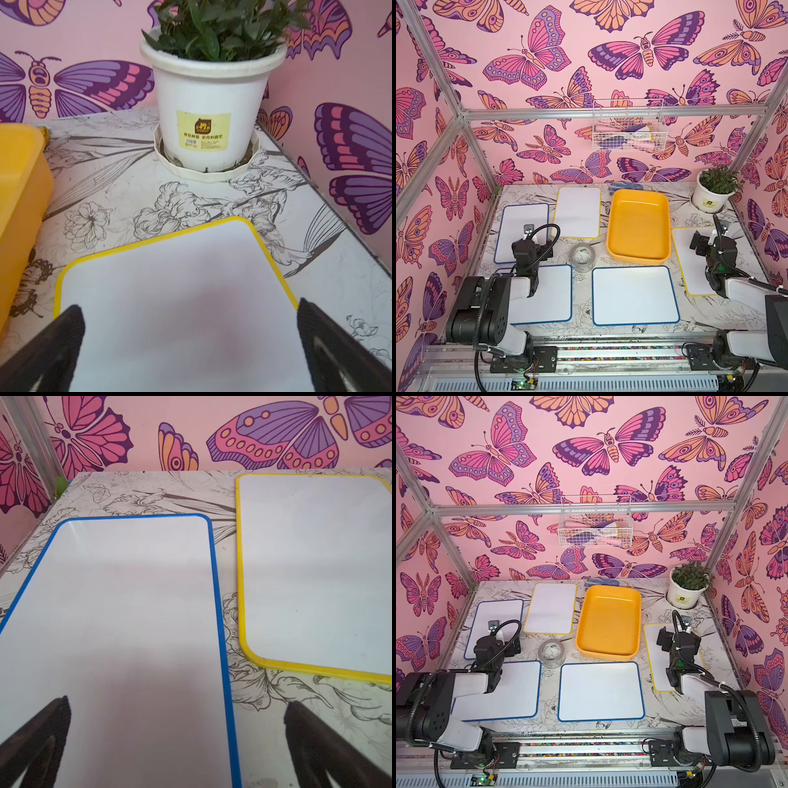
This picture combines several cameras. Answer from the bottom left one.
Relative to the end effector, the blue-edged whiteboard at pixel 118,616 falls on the left.
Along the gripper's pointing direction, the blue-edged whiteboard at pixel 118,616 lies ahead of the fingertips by 0.11 m.
